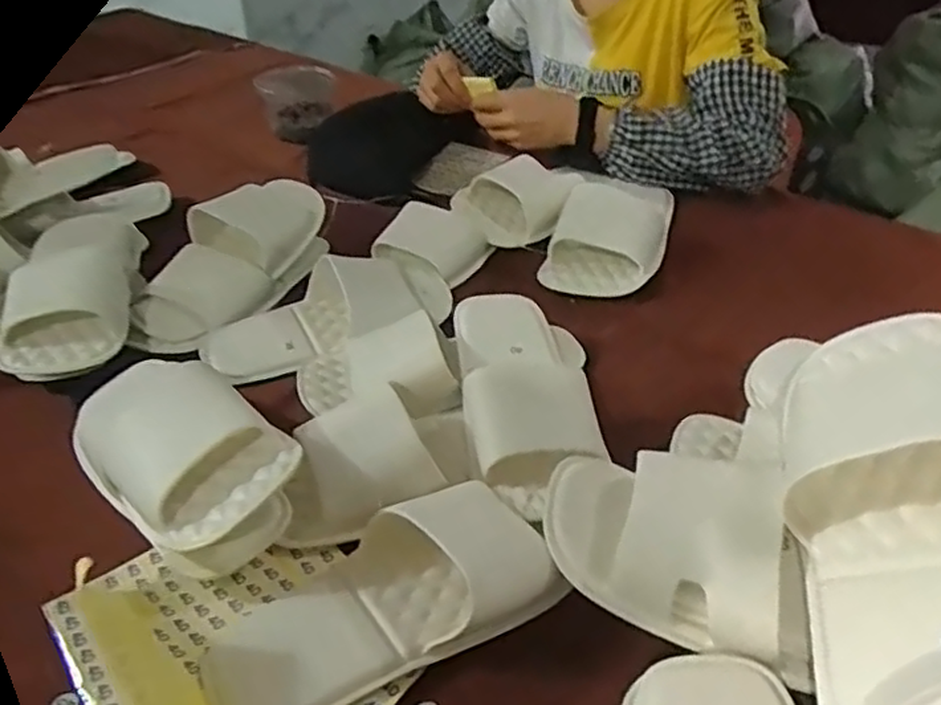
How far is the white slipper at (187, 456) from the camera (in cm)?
50.0
